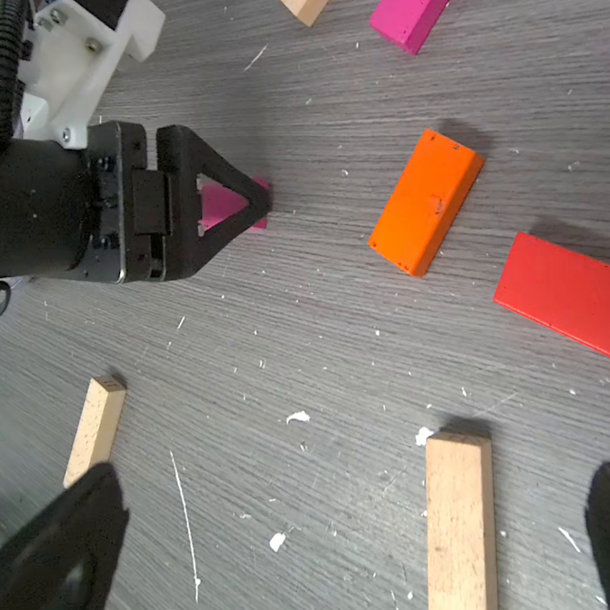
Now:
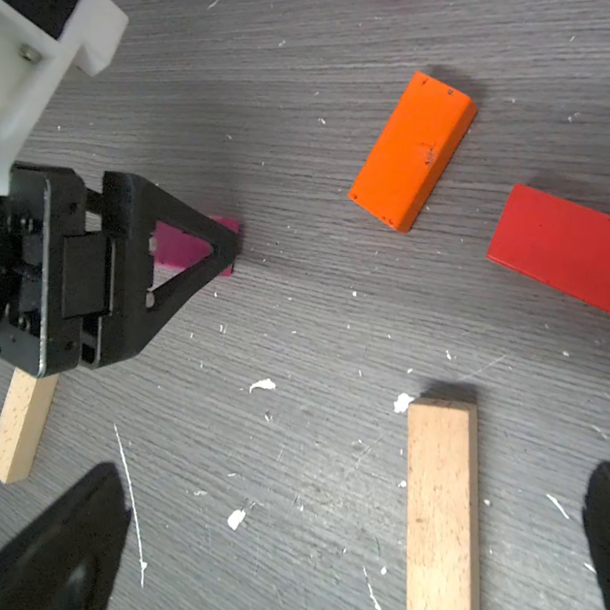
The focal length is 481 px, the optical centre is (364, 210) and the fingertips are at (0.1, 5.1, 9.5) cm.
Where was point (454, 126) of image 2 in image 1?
[461, 177]
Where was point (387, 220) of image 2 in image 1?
[403, 266]
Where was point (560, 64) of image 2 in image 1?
[560, 116]
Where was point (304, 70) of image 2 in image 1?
[328, 125]
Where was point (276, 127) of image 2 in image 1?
[305, 178]
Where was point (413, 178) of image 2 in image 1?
[425, 226]
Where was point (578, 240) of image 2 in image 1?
[577, 285]
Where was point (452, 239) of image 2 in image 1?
[464, 282]
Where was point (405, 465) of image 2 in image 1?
[426, 495]
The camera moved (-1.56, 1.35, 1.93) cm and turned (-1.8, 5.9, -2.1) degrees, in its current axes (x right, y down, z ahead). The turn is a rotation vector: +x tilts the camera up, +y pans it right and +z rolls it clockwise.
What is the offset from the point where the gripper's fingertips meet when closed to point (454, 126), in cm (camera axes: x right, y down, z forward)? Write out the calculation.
Same point in image 1: (461, 177)
Lens distortion: small
Without the rotation = (461, 177) rotated by (1.8, -5.9, 2.1) degrees = (412, 165)
Parallax in x = 412 - 454 = -42 px
Pixels from centre = 412 - 364 = 48 px
Depth = (focal length × move right - pixels from centre × move ahead) / parallax = (481 × (-1.56) - 48 × 1.93) / (-42) = (-750.36 - 92.64) / (-42) = -843 / (-42) = 20.1 cm
Right of the camera ≈ 3.8 cm
Down from the camera ≈ -3.3 cm
Offset = (right, down, depth) - fingertips = (3.8, -3.3, 20.1) - (0.1, 5.1, 9.5) = (3.7, -8.4, 10.6) cm
Is that point where the fingertips would close? no
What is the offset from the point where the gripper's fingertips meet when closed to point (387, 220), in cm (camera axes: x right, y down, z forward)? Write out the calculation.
Same point in image 1: (403, 266)
Lens distortion: small
Without the rotation = (403, 266) rotated by (1.8, -5.9, 2.1) degrees = (352, 251)
Parallax in x = 352 - 387 = -35 px
Pixels from centre = 352 - 364 = -12 px
Depth = (focal length × move right - pixels from centre × move ahead) / parallax = (481 × (-1.56) - (-12) × 1.93) / (-35) = (-750.36 - (-23.16)) / (-35) = -727.2 / (-35) = 20.8 cm
Right of the camera = (x - centre x) × depth / focal length = (387 - 364) × 20.8 / 481 = 1.0 cm
Down from the camera = (y - centre y) × depth / focal length = (220 - 210) × 20.8 / 481 = 0.4 cm
Offset = (right, down, depth) - fingertips = (1.0, 0.4, 20.8) - (0.1, 5.1, 9.5) = (0.9, -4.7, 11.3) cm
Is that point where the fingertips would close? no
